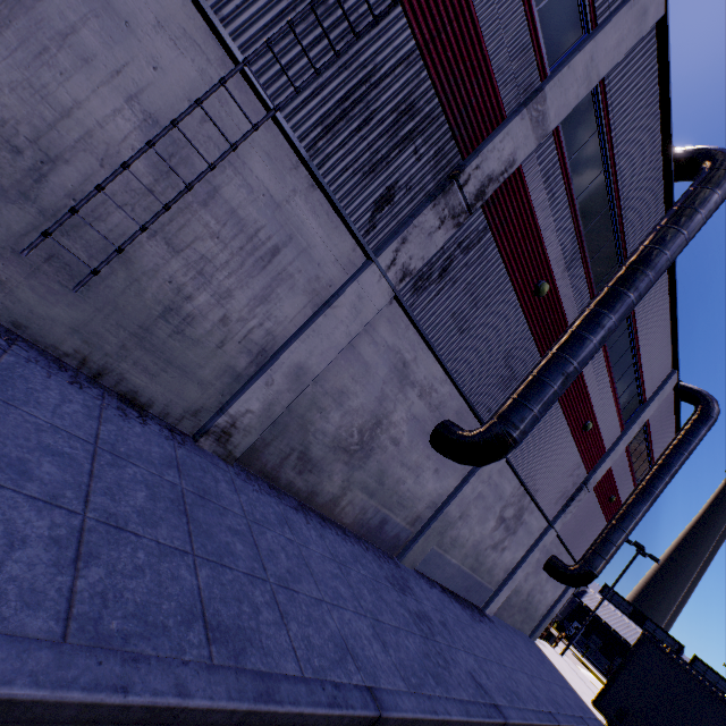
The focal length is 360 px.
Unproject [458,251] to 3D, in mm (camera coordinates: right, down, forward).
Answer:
(2269, -2645, 8594)

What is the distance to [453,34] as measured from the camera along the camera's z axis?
6.75 m

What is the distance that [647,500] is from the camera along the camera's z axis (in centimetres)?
1780

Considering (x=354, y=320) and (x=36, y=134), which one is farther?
(x=354, y=320)

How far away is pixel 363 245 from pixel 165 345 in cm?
398

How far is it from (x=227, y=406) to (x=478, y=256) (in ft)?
22.1

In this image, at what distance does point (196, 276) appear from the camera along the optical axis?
5.97 m

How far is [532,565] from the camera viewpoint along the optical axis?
17.7m

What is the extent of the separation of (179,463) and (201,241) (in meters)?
3.53

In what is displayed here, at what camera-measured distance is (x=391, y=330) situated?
8398mm

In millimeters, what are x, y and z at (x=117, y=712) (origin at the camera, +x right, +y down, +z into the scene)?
(-1607, 2290, 2375)

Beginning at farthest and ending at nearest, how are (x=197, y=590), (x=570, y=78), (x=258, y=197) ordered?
(x=570, y=78)
(x=258, y=197)
(x=197, y=590)

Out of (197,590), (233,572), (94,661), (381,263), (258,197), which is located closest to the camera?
(94,661)

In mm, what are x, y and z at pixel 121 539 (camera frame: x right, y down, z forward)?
(-2316, 1695, 3488)

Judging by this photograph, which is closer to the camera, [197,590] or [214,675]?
[214,675]

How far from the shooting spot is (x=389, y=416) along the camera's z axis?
9.32 metres

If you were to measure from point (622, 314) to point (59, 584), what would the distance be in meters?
12.0

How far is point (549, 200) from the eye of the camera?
9555 mm

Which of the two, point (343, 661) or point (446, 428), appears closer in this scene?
point (343, 661)

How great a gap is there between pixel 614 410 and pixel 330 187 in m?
16.2

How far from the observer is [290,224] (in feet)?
21.1

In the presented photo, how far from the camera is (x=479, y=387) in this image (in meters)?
10.8

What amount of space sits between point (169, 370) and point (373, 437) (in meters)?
5.03
